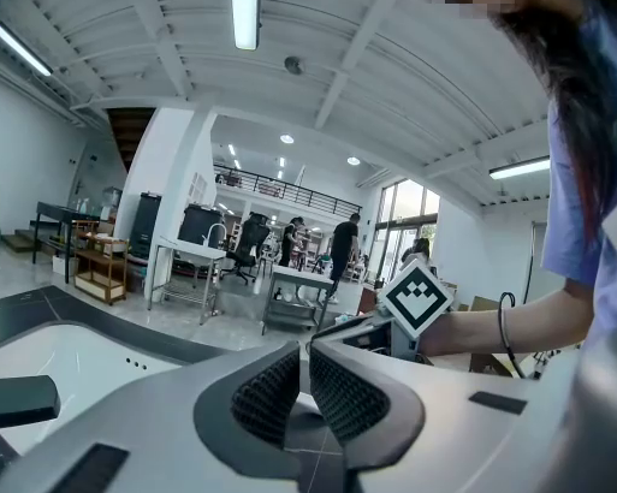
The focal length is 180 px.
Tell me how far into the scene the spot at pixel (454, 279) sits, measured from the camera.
~11.5 feet
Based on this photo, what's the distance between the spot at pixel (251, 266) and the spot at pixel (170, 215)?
~4.6 feet
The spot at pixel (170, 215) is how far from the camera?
~6.0 feet
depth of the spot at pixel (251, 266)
~9.2 feet
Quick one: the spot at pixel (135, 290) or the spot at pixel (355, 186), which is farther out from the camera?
the spot at pixel (355, 186)
